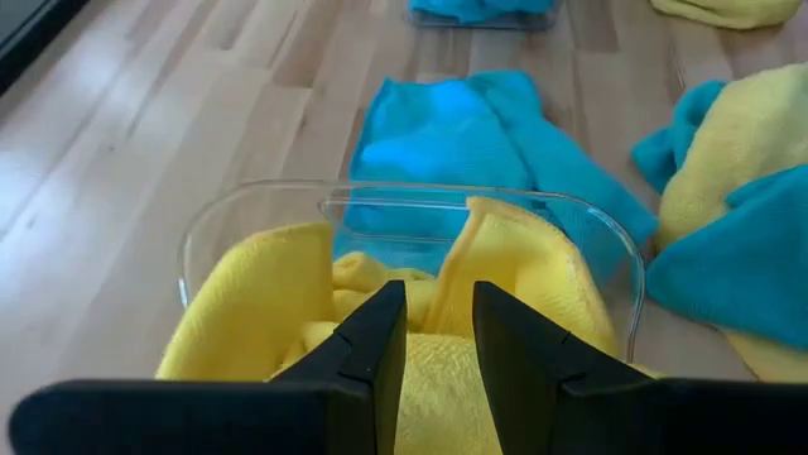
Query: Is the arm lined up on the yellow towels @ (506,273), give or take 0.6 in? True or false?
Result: False.
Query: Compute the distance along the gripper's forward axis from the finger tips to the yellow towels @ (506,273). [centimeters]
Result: Still 5.3 cm.
